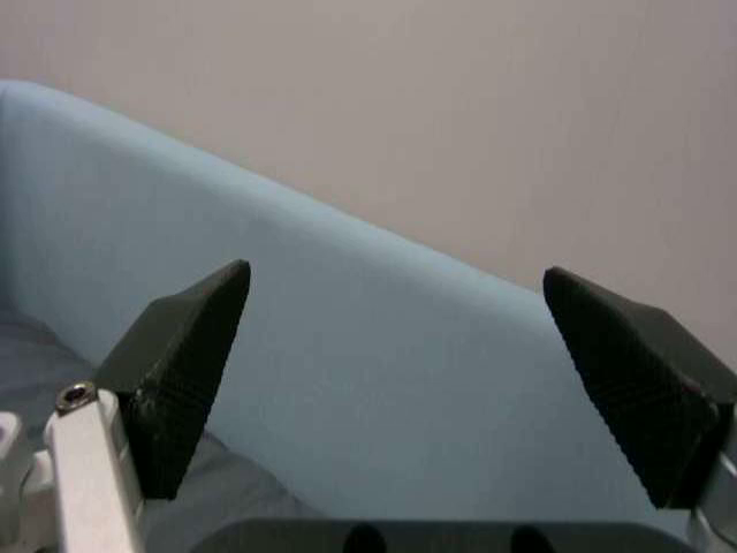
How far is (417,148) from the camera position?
0.700 metres

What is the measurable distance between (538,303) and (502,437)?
0.546 ft

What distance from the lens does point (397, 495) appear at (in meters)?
0.626

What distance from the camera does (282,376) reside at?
2.173 feet

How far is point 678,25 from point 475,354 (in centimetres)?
49.6

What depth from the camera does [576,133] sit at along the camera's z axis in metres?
0.635

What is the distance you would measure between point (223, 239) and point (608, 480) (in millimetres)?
689

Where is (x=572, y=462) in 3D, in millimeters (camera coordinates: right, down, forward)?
(315, 211, 564)

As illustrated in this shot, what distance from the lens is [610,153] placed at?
0.627 meters

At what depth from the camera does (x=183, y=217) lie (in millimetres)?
682

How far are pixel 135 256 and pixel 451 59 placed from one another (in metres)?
0.656

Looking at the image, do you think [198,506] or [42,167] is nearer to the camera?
[198,506]

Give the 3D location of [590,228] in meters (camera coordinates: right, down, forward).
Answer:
(0.394, -0.065, 0.651)

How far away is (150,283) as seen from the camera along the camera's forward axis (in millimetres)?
712

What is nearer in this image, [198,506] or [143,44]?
[198,506]

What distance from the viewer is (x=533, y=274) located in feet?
2.236

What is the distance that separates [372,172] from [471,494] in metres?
0.463

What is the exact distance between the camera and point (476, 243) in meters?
0.697

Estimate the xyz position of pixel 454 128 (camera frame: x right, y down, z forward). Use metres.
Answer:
(0.161, -0.205, 0.680)

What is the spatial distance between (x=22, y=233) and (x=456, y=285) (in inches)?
35.01
